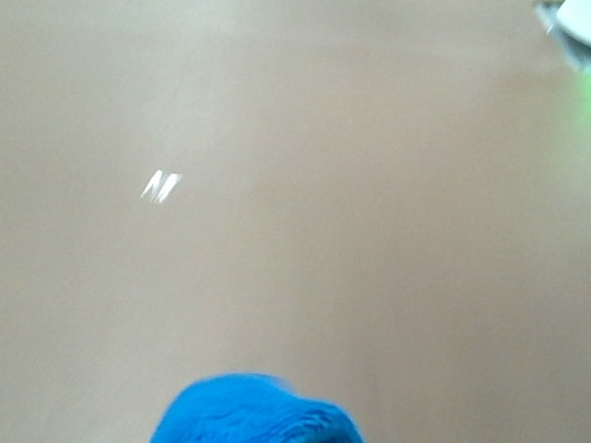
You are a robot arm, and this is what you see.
### please estimate depth for point [329, 188]
Looks like 518 mm.

### how far away is point [107, 365] from the camera in this shot
The depth is 372 mm.

### Which has the larger distance to the camera, point [45, 77] or point [232, 220]?
Point [45, 77].

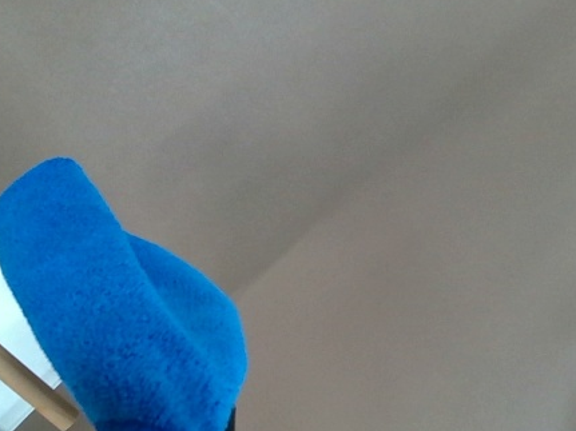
### please estimate depth for point [245, 234]
Looks like 443 mm.

### how far away is point [153, 295] from the camera in this shot
The depth is 129 mm.

### Which has the larger distance to the camera, point [485, 412] or point [40, 340]?
Point [485, 412].

